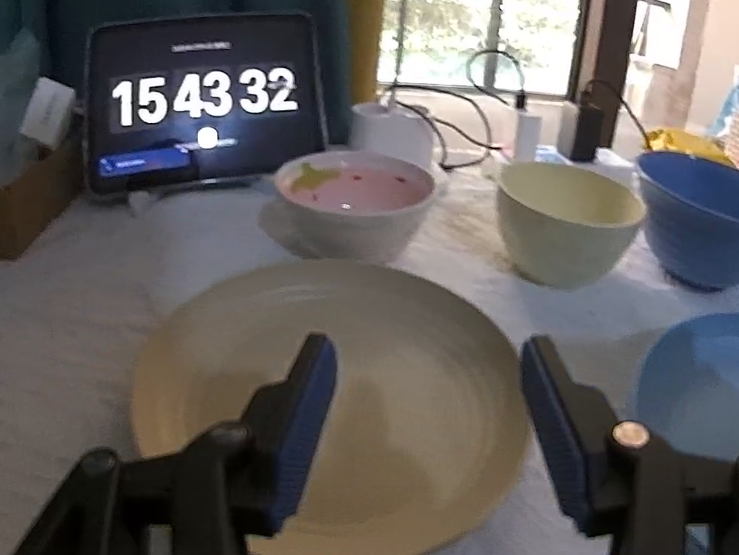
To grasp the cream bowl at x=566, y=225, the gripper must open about 4.0 inches.
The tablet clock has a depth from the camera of 15.6 inches.
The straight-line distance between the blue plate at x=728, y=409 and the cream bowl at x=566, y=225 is 6.2 inches.
